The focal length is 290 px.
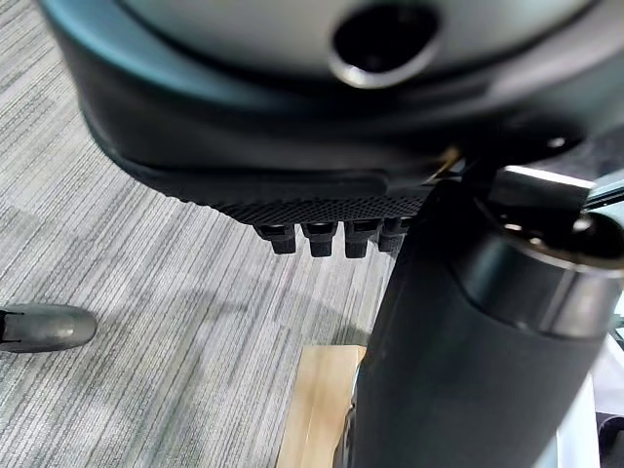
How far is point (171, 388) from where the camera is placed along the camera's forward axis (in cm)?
50.2

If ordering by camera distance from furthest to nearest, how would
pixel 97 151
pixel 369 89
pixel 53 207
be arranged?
pixel 97 151 → pixel 53 207 → pixel 369 89

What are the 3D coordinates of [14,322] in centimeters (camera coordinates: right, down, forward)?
(-42.0, 10.2, 39.3)

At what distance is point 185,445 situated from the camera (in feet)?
1.624

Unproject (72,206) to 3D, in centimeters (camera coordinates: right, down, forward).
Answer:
(-41.2, -6.5, 48.1)

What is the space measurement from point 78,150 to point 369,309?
708 millimetres

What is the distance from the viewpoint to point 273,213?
0.097 m

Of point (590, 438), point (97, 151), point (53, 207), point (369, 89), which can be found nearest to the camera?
point (369, 89)

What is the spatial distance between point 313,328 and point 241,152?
26.41 inches

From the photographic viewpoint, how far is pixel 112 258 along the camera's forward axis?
0.497 meters

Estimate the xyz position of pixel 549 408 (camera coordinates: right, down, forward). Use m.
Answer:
(0.047, 0.034, 0.063)

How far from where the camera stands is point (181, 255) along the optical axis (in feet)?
1.833

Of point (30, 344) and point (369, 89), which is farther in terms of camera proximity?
point (30, 344)

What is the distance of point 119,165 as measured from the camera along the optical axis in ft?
0.214

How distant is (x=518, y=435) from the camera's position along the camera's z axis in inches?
2.57

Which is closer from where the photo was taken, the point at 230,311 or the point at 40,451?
the point at 40,451

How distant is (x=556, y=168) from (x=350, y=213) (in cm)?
5.3

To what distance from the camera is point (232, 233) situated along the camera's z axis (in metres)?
0.626

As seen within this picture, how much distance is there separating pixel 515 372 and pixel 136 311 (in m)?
0.571

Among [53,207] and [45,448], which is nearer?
[45,448]

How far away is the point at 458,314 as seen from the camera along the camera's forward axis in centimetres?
6.2

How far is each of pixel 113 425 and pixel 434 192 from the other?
1.932 ft

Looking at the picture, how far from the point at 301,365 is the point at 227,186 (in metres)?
0.645
